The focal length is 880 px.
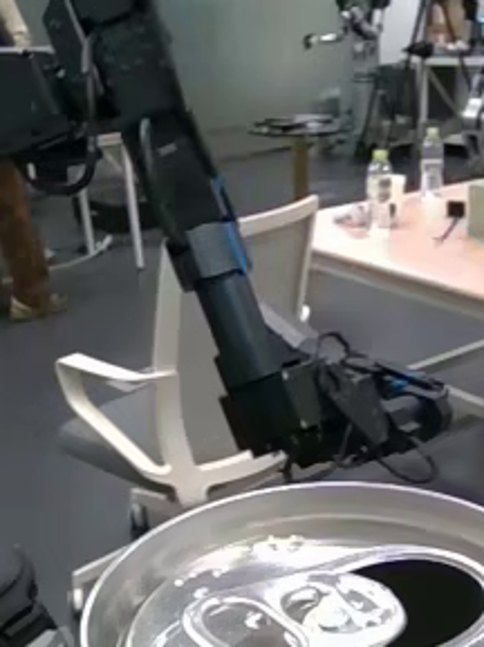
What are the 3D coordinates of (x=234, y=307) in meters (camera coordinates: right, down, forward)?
(-0.003, -0.007, 0.474)

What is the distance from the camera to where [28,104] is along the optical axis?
451 millimetres

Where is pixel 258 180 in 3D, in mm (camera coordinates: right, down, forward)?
(135, -1005, 6512)

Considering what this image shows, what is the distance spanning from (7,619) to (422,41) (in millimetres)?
6333

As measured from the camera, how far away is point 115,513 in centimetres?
256.2

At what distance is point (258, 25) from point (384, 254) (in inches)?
234.69

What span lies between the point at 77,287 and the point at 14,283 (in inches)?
25.75

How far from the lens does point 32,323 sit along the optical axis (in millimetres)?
4411

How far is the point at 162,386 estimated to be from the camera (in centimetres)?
179.0

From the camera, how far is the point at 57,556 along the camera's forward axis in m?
2.387

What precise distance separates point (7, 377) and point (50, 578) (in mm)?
1569

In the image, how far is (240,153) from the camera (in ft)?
23.972

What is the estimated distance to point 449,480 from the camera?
2.638 meters

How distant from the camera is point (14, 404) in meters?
3.451

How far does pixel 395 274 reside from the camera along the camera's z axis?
1.976 meters

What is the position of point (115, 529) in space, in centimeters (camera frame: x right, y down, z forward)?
(-35.5, 58.3, 247.9)

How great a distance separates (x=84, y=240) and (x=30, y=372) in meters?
2.080
